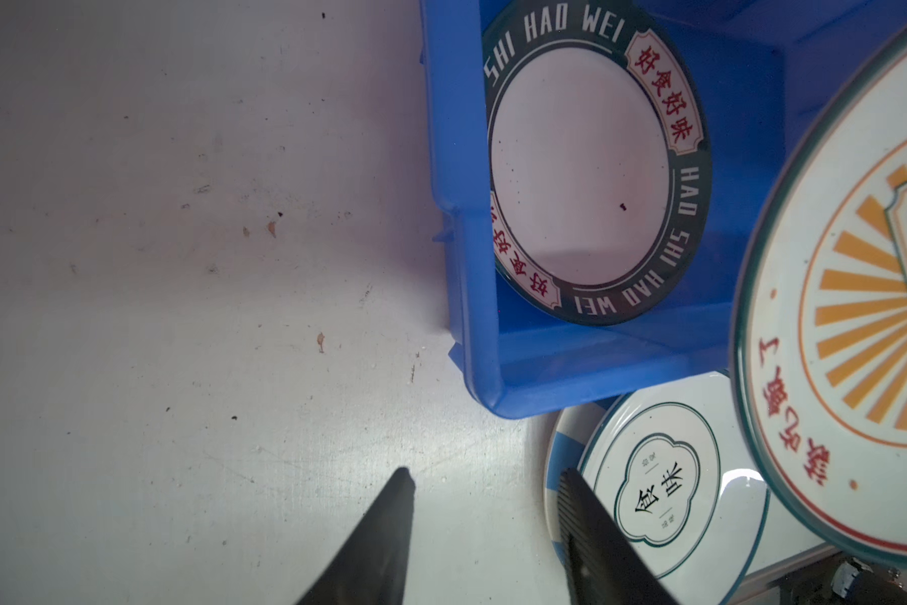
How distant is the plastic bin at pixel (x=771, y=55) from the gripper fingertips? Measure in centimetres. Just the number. 42.3
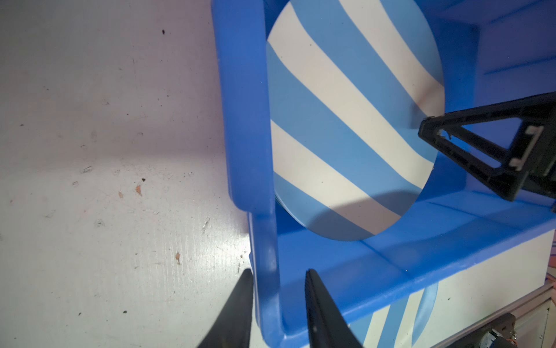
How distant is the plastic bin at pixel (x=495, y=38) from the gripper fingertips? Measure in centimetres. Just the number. 38.6
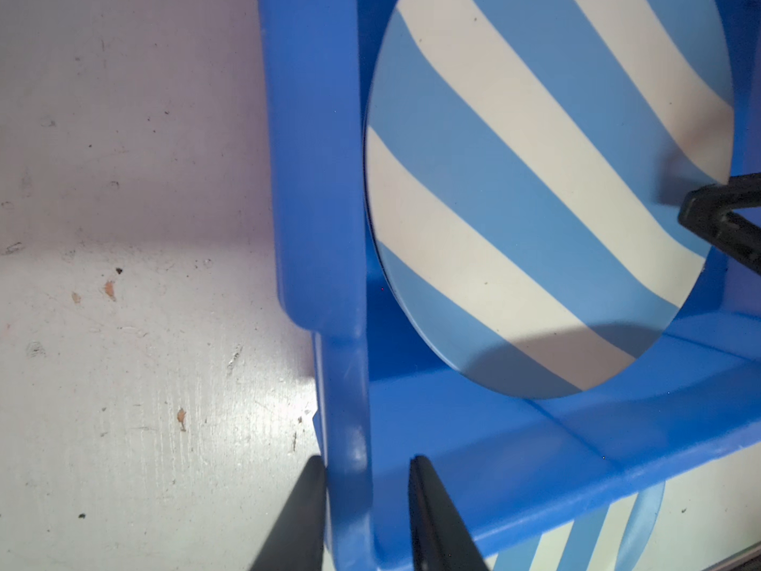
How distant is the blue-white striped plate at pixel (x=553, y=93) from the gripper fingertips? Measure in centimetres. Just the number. 14.7
